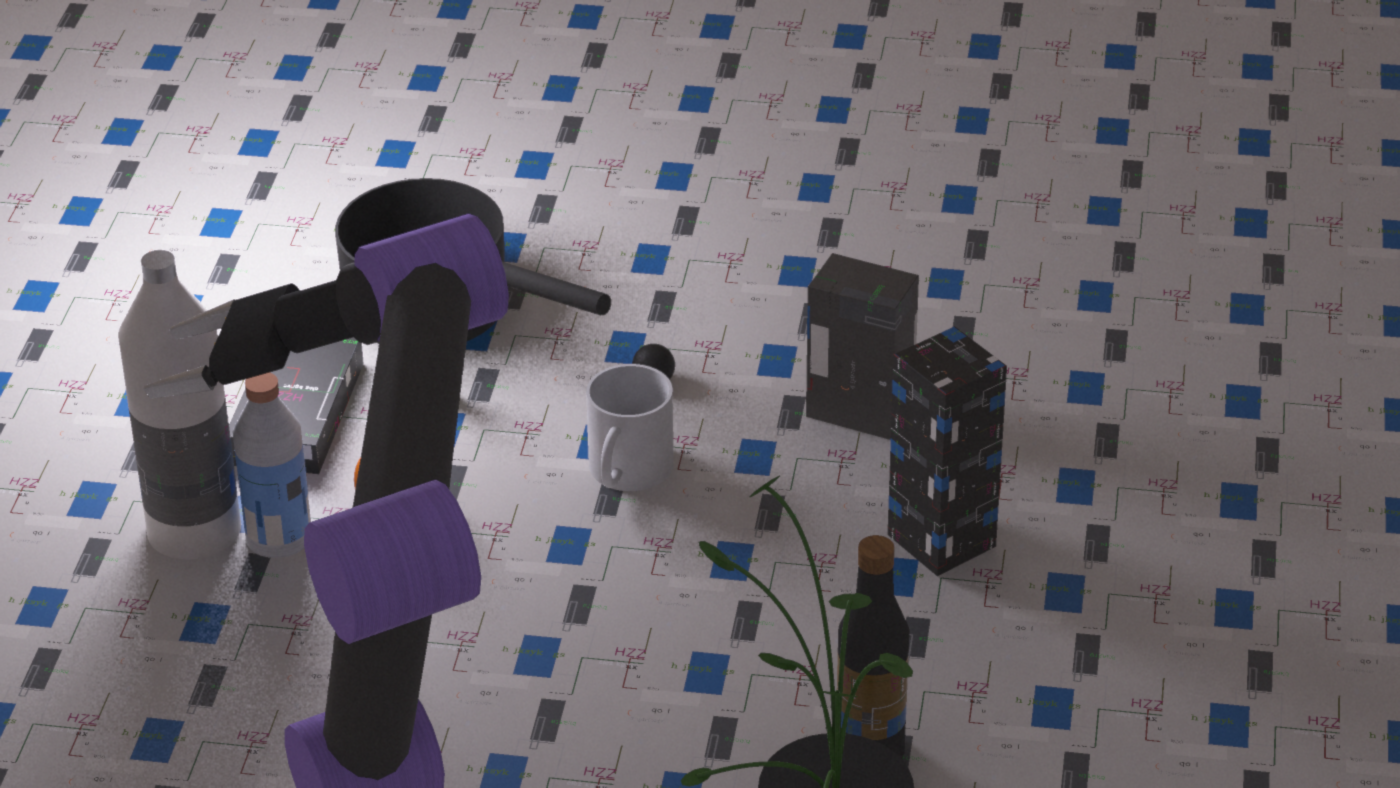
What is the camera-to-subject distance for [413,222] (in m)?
3.42

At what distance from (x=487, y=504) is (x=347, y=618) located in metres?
0.82

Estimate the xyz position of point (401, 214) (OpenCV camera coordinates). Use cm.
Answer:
(-30.8, -18.5, 341.3)

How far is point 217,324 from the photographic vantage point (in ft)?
9.25

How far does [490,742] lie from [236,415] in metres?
0.49

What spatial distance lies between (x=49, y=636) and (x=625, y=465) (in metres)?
0.56

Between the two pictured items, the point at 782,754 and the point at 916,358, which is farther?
the point at 916,358

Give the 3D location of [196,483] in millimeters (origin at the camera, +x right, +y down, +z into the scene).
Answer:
(-459, 82, 3021)

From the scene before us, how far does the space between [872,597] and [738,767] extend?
21.3cm

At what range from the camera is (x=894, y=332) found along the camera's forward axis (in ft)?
10.24

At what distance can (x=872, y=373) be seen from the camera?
3163 millimetres

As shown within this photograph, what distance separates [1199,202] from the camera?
351.4 cm

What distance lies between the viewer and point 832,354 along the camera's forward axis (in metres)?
3.17

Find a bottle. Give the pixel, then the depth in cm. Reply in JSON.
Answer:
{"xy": [177, 425], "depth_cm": 297.6}

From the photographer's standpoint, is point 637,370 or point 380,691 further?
point 637,370

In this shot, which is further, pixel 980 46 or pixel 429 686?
pixel 980 46

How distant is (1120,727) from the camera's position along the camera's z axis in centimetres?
288.6

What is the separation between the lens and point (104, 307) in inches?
133.25
